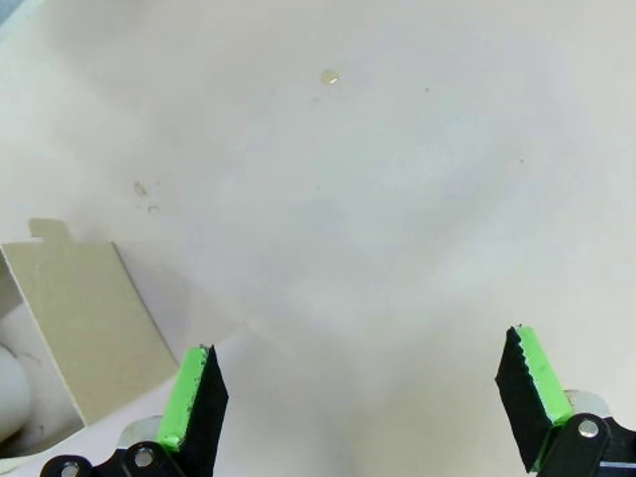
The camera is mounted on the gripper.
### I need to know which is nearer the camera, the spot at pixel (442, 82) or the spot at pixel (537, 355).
Going with the spot at pixel (537, 355).

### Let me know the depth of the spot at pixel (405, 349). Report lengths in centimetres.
That's 23.1 cm.

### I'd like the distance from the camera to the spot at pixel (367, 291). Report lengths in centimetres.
Approximately 23.5 cm.

